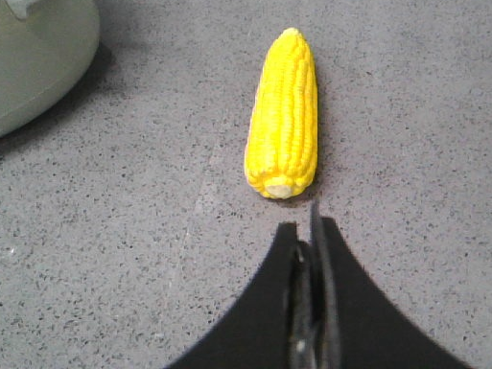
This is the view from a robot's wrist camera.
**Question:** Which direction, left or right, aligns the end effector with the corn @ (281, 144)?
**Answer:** Left.

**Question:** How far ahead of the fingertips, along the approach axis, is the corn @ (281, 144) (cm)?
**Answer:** 19.8 cm.

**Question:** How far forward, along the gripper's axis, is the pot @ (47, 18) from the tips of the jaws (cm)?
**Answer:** 26.2 cm.

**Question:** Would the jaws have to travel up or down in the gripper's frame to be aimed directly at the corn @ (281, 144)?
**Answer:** Down.

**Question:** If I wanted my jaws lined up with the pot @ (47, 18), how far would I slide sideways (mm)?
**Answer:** Left: 193 mm.

